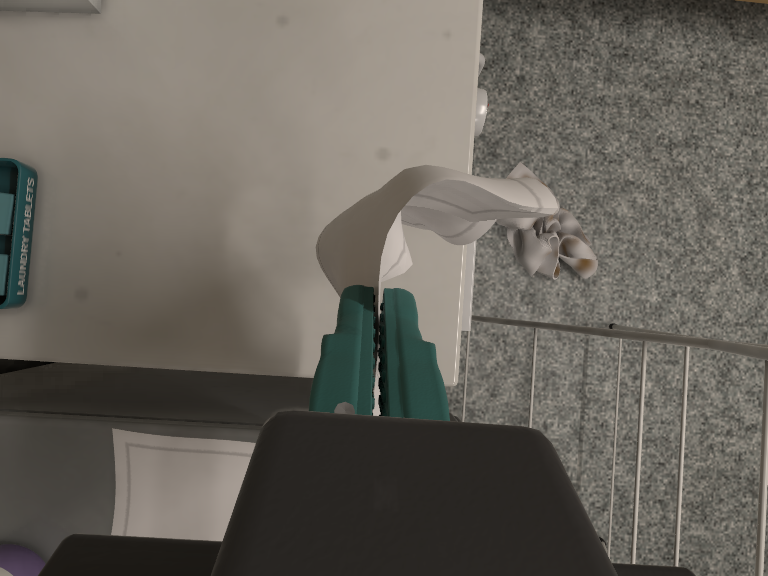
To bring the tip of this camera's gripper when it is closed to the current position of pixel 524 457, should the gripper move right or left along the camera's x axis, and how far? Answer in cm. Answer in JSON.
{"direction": "right", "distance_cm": 1.7}

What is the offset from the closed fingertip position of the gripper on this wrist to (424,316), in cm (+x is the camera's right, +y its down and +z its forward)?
(4.1, 2.0, 26.9)

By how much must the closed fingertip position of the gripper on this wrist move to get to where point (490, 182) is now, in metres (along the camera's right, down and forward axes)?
(0.044, -0.048, 0.013)

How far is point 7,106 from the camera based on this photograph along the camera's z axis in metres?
0.423

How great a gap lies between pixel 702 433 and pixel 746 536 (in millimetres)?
319

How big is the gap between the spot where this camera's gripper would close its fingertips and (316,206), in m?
0.286

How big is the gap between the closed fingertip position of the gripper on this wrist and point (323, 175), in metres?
0.295

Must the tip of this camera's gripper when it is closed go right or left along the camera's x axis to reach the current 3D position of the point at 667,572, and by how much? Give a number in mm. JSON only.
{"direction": "right", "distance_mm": 39}

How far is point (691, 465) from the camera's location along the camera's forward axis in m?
1.319

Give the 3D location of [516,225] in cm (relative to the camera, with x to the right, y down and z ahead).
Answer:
(35.7, -16.8, 124.9)

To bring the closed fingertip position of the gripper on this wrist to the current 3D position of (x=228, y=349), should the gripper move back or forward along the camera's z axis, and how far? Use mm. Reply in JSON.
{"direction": "forward", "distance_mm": 259}

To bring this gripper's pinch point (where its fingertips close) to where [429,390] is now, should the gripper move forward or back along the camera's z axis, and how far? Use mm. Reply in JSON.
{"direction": "back", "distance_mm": 60}

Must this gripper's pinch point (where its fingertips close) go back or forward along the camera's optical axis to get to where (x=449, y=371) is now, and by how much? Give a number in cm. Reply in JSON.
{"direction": "forward", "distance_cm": 26.9}

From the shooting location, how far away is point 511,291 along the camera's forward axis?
1.305 m

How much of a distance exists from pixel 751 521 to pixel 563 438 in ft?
1.962

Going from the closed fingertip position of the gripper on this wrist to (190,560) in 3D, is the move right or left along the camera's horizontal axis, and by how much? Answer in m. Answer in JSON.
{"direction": "left", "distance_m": 0.020}

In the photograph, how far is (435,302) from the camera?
1.438 feet

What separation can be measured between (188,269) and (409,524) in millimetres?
432

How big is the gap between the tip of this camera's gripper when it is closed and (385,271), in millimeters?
23

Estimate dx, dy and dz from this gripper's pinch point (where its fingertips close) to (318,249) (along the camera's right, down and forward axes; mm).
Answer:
(-42, -34, 148)
